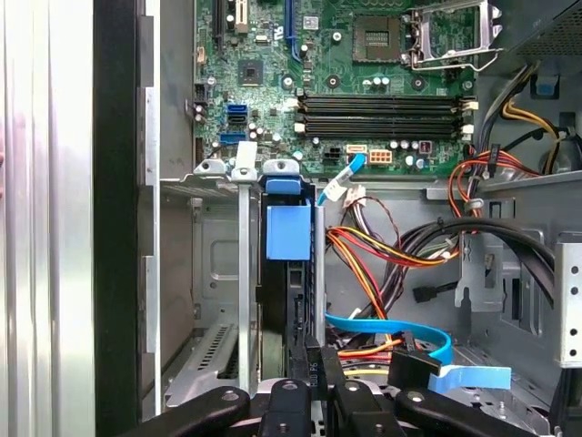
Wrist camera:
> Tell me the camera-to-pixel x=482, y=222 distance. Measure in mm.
around 256 mm
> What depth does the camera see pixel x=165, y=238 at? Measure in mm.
around 246 mm
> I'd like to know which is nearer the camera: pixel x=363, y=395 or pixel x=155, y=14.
pixel x=363, y=395
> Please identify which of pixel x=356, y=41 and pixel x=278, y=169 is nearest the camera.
pixel x=278, y=169
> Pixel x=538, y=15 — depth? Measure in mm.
around 246 mm
